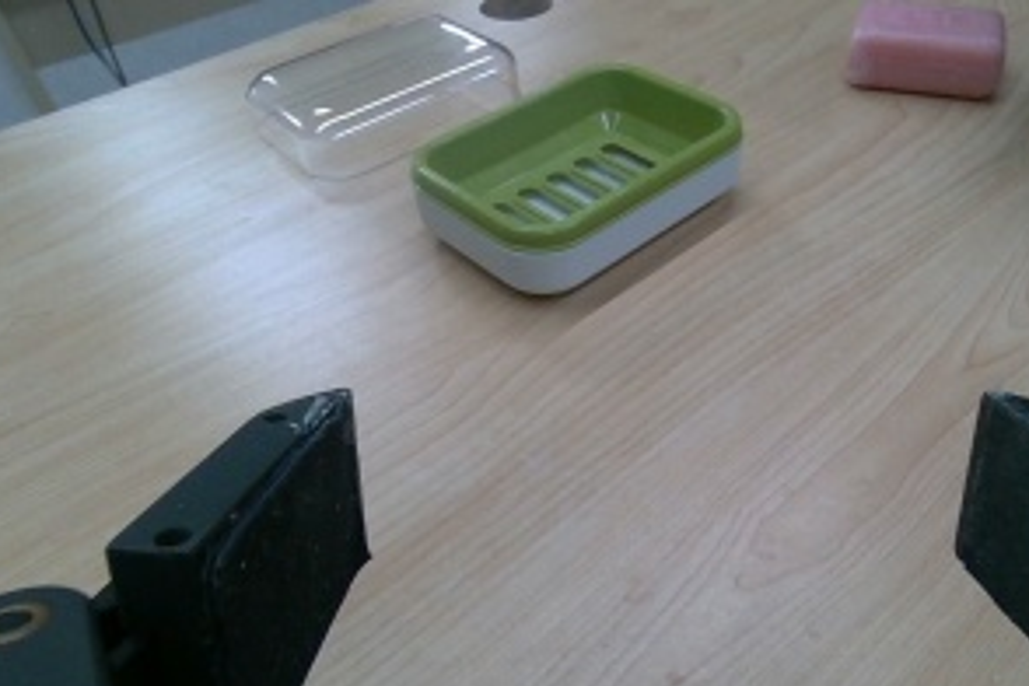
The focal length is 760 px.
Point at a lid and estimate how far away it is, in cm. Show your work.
Pixel: (383, 92)
Edge pixels: (269, 139), (504, 49)
Size in the image = √((504 - 269)² + (139 - 49)²) = 252 px
Real size ≈ 13.5 cm
Distance = focal length · real size / size in the image = 760 · 13.5 / 252 = 40.7 cm
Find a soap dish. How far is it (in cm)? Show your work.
Pixel: (579, 166)
Edge pixels: (444, 241), (731, 110)
Size in the image = √((731 - 444)² + (241 - 110)²) = 315 px
Real size ≈ 13.6 cm
Distance = focal length · real size / size in the image = 760 · 13.6 / 315 = 32.8 cm
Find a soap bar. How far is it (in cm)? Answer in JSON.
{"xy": [929, 47], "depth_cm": 38.4}
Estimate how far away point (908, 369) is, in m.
0.275
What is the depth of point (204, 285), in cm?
33.0
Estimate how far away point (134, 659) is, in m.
0.066
